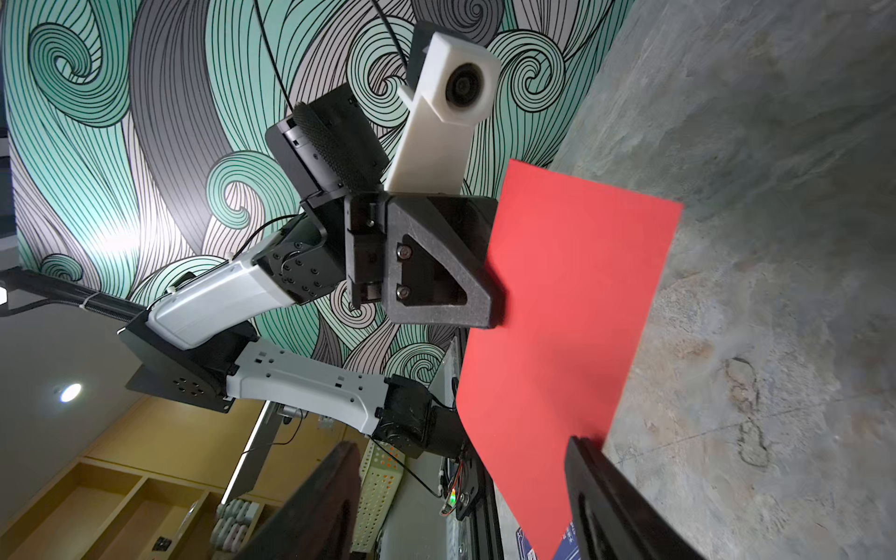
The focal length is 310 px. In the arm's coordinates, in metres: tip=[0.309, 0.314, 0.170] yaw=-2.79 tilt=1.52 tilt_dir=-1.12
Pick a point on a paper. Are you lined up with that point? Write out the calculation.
Paper: pixel (568, 316)
Where the gripper would land if lowered vertically: (555, 483)
Error right in the picture ≈ 0.042 m
Error up in the picture ≈ 0.026 m
Picture right, in the arm's axes = (cos(yaw), sin(yaw)) = (cos(-2.79), sin(-2.79)) = (-0.939, -0.344)
Picture up, in the arm's axes = (-sin(yaw), cos(yaw)) = (0.344, -0.939)
Move = error right × picture right + error up × picture up = 0.042 × (-0.939, -0.344) + 0.026 × (0.344, -0.939) = (-0.030, -0.039) m
New position = tip + move = (0.309, 0.314) + (-0.030, -0.039) = (0.279, 0.275) m
Length of the move = √((-0.030)² + (-0.039)²) = 0.049 m
Lined up (within 0.02 m)? 0.049 ≥ 0.02, so no
